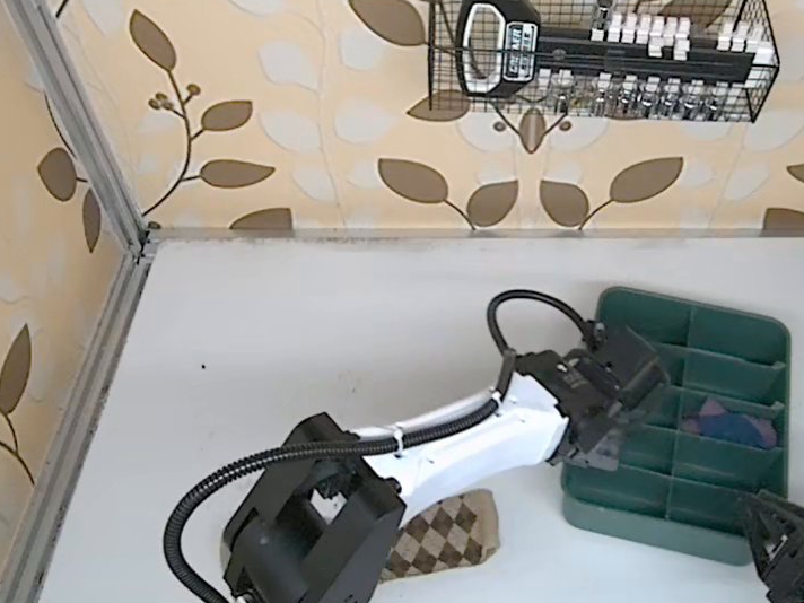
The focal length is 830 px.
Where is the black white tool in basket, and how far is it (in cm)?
(622, 63), 84.0 cm
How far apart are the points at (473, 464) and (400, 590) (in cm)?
37.5
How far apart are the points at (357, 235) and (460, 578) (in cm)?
55.6
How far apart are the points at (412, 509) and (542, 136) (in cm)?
70.9
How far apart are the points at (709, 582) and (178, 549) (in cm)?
60.0
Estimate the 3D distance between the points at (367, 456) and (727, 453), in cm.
51.8
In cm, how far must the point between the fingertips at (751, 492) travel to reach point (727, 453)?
14.1
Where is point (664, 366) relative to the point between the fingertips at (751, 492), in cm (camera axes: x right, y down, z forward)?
-9.0, -12.1, -3.8
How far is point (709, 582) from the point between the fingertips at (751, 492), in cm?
16.4
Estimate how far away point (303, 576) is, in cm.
52.5
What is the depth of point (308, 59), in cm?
103.3
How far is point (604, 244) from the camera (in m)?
1.219
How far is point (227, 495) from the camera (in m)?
0.478
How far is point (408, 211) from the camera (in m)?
1.227
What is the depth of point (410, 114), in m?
1.105
